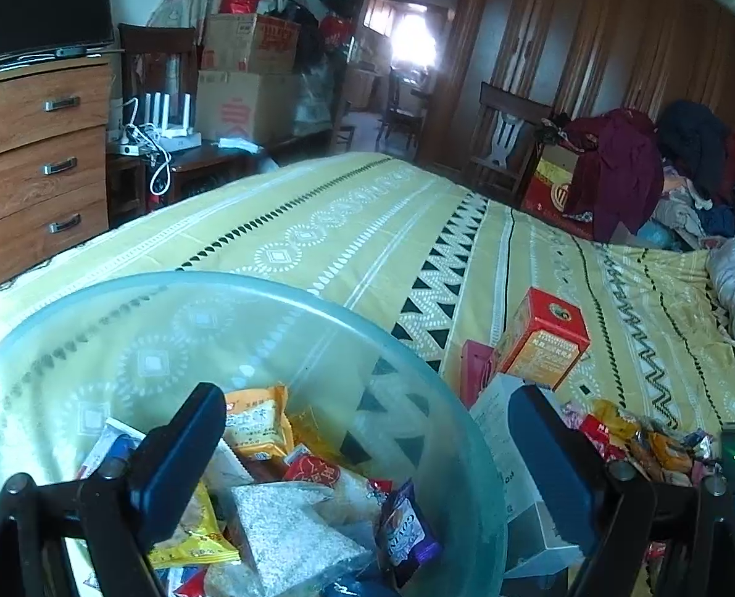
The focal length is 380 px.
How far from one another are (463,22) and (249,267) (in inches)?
77.13

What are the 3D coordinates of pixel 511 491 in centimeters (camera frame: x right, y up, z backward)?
(9.9, -13.3, -22.1)

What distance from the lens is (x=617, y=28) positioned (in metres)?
1.291

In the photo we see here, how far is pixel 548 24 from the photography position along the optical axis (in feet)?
4.757

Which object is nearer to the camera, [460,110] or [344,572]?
[344,572]

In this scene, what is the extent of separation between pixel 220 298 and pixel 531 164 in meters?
1.769

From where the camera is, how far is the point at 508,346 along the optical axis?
0.406 meters

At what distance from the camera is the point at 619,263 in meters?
1.095

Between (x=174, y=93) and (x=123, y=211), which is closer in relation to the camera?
(x=123, y=211)

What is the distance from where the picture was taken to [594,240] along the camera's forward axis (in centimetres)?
146.4

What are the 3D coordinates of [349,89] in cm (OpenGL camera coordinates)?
(-10.2, 124.1, -199.8)

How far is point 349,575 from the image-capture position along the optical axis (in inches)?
7.28

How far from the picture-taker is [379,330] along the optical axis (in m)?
0.313

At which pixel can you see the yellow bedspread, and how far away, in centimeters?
(368, 227), 75.9 centimeters

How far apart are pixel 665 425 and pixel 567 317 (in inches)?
15.37

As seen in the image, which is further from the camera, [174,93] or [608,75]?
[608,75]

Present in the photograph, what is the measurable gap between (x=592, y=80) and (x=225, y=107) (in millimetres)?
1845

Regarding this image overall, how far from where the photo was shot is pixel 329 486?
0.248m
